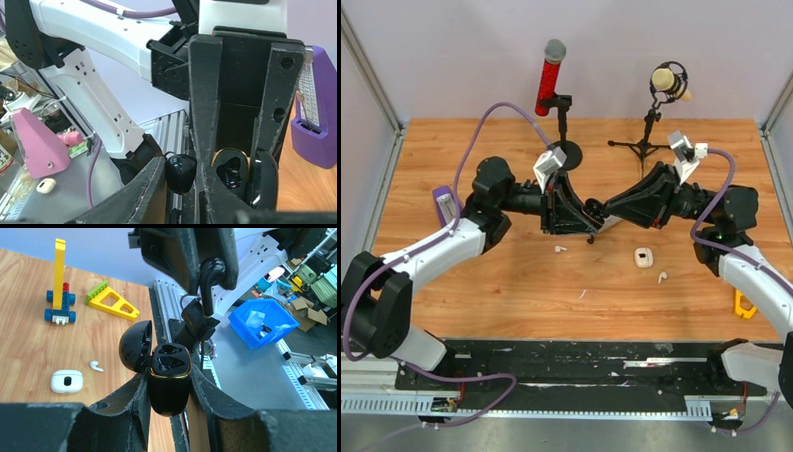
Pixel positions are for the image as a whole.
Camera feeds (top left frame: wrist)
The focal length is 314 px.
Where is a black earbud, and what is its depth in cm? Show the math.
Position in the image: (181, 172)
Edge pixels: (181, 154), (181, 194)
Span in the image = 194 - 154 = 40 px
Physical span ≈ 1.8 cm
Distance = focal length × physical span / span in the image = 314 × 1.8 / 40 = 14.1 cm
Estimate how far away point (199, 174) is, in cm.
11.8
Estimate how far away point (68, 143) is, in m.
1.001
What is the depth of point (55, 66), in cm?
45.4
